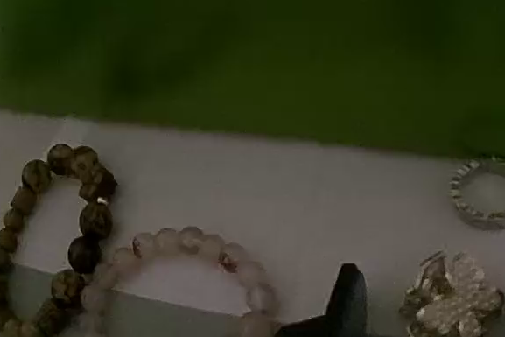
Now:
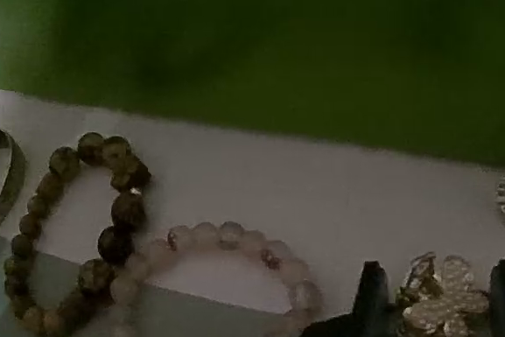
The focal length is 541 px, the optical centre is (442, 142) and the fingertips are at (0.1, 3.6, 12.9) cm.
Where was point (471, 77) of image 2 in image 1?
[418, 69]
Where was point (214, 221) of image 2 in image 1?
[176, 226]
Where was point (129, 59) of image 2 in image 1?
[100, 69]
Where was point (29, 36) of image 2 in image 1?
[0, 52]
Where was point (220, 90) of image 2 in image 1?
[189, 95]
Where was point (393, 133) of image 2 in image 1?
[354, 130]
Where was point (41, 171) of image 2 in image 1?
[16, 184]
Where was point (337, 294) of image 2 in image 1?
[294, 296]
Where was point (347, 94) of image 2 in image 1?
[302, 93]
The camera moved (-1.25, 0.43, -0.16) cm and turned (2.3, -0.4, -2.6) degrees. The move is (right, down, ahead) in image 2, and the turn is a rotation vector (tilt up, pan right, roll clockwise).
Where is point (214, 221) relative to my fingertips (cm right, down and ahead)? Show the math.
In image 1: (176, 226)
Lens distortion: too large to triangulate
Depth by eye ≈ 14.7 cm
Right of the camera ≈ -6.6 cm
Down from the camera ≈ 2.3 cm
From the fingertips = (right, down, depth) − fingertips = (-6.6, 2.3, 14.7) − (0.1, 3.6, 12.9) = (-6.7, -1.3, 1.8) cm
Would closing now pinch that exact spot? no
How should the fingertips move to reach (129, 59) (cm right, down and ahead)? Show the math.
In image 1: (100, 69)
Lens distortion: too large to triangulate
Depth by eye ≈ 15.6 cm
Right of the camera ≈ -10.3 cm
Down from the camera ≈ -2.7 cm
From the fingertips = (right, down, depth) − fingertips = (-10.3, -2.7, 15.6) − (0.1, 3.6, 12.9) = (-10.4, -6.3, 2.7) cm
Would closing now pinch that exact spot? no
